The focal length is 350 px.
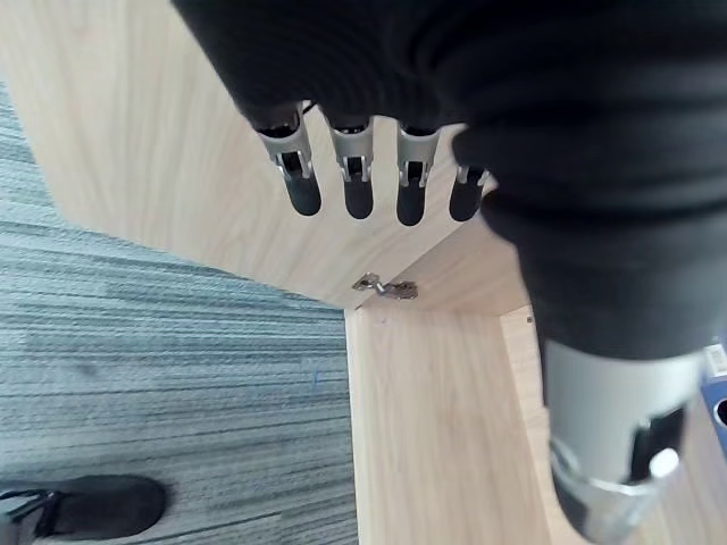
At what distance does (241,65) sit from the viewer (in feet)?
0.241

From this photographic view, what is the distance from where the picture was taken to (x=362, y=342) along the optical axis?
0.537m

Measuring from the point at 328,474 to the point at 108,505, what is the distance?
0.853ft

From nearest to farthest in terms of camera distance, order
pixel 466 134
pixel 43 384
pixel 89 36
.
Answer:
pixel 466 134 → pixel 89 36 → pixel 43 384

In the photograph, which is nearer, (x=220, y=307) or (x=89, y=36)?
(x=89, y=36)

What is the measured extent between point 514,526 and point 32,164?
2.701ft

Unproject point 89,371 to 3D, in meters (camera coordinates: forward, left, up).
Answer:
(0.429, 0.337, -0.095)

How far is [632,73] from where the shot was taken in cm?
4.3

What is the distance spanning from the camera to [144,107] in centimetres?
27.0

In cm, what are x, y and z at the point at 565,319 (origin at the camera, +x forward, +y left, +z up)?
(6.6, -3.6, -0.5)

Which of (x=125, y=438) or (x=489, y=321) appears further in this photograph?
(x=489, y=321)

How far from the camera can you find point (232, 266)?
18.94 inches

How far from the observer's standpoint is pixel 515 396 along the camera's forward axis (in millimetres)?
613

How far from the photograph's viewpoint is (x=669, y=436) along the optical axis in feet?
0.226

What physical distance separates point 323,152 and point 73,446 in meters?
0.428

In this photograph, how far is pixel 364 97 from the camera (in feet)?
0.248

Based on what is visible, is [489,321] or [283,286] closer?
[283,286]

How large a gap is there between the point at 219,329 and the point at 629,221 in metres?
0.525

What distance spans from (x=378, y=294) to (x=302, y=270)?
0.114 meters

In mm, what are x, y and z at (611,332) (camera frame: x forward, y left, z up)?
(61, -41, -7)

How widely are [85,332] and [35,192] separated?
195 millimetres

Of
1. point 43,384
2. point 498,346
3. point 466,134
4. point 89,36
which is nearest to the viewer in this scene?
point 466,134

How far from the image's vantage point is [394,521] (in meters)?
0.461
